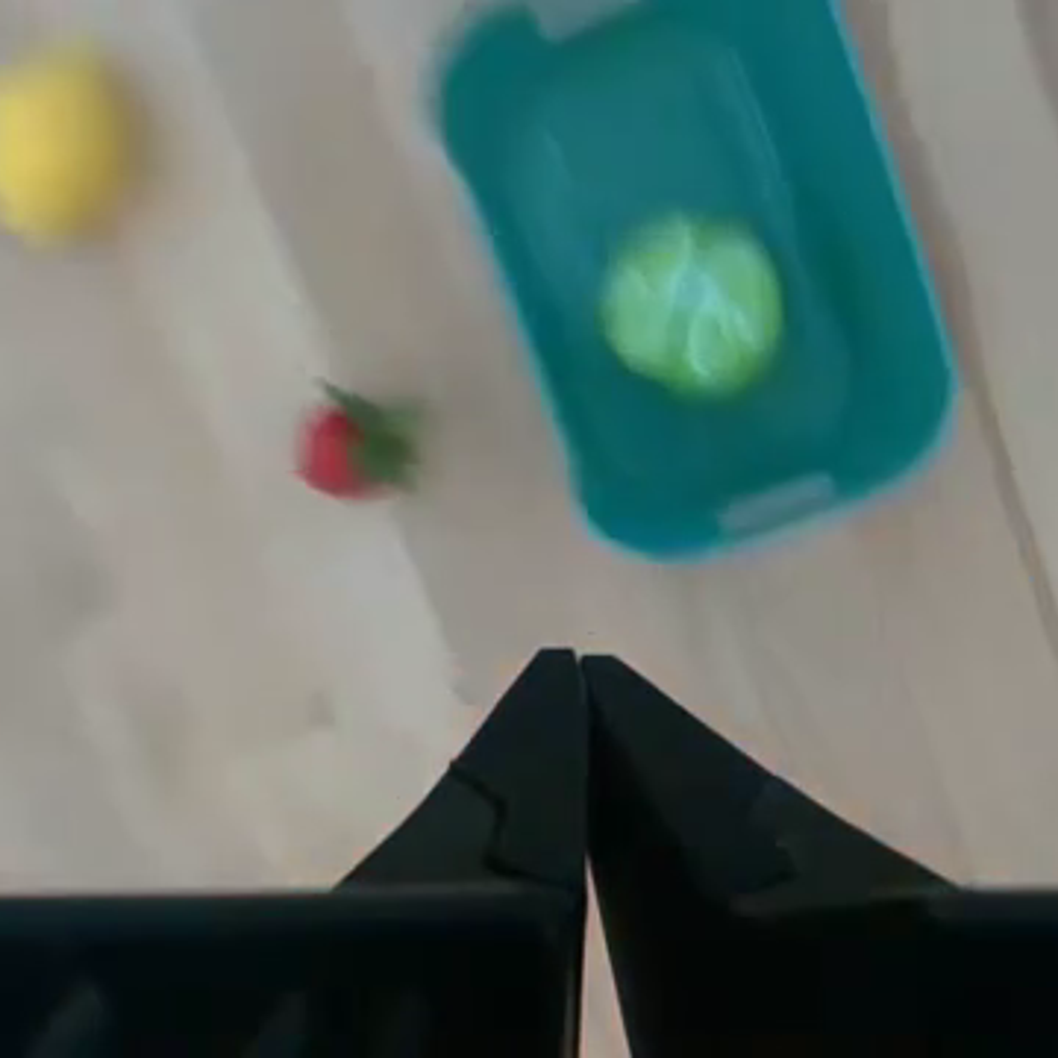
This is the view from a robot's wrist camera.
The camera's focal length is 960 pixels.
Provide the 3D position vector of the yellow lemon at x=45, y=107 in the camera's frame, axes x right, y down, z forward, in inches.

(-5.2, -4.9, 10.8)

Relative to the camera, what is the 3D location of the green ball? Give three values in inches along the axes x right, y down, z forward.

(2.0, -2.7, 10.1)

